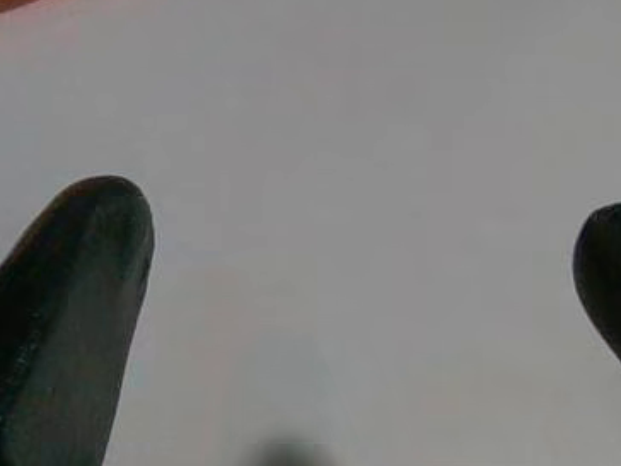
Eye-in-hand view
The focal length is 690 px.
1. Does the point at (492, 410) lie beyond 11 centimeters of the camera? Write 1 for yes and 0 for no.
1
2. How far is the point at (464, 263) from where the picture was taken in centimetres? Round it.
That's 18 centimeters.
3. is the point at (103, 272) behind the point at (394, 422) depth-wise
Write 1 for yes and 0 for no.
0
